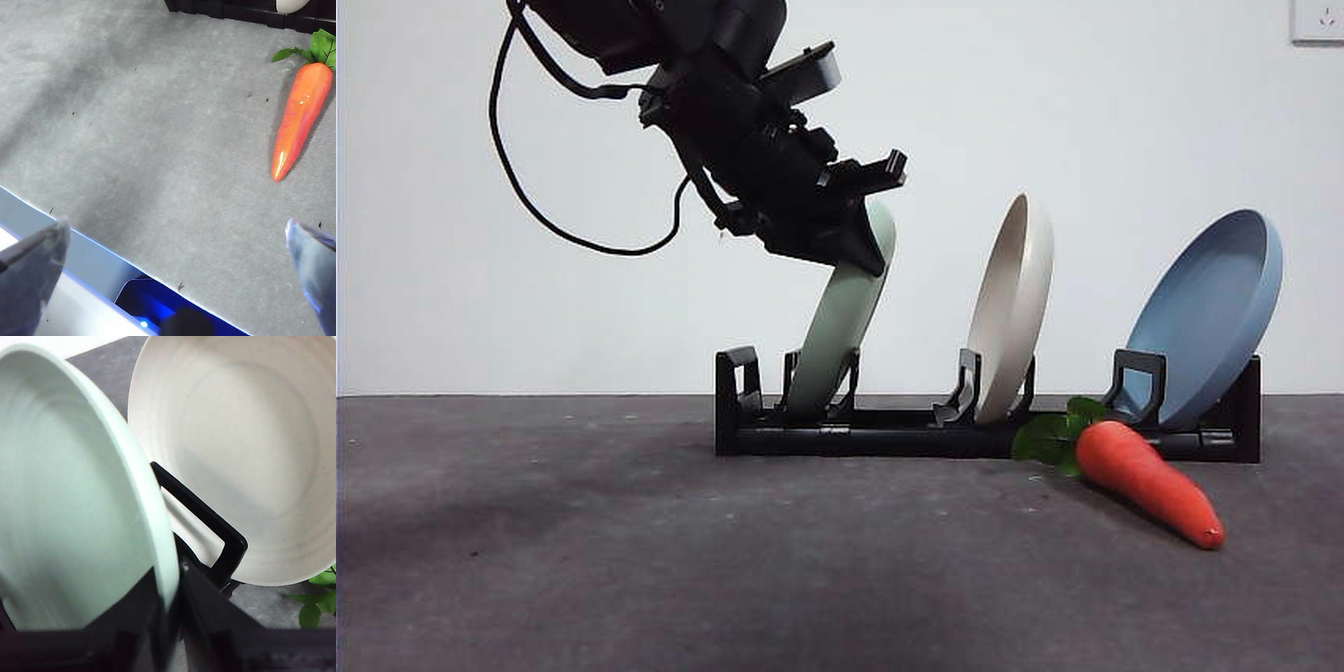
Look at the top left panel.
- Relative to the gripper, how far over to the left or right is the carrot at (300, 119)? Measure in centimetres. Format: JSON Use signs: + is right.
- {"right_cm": 13.1}
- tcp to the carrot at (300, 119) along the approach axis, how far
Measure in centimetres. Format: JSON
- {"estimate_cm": 22.5}
